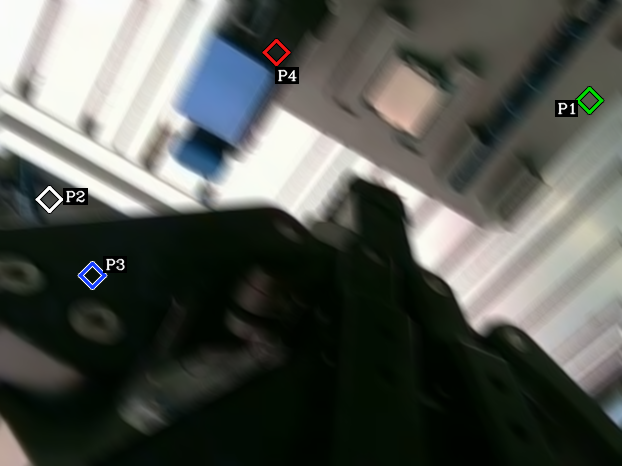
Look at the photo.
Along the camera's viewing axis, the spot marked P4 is 16.6 cm out.
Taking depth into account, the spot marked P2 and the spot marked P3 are 138.1 cm apart.
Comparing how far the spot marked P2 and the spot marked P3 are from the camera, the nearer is the spot marked P3.
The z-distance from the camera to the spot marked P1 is 31.5 cm.
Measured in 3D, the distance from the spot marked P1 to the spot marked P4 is 22.5 cm.
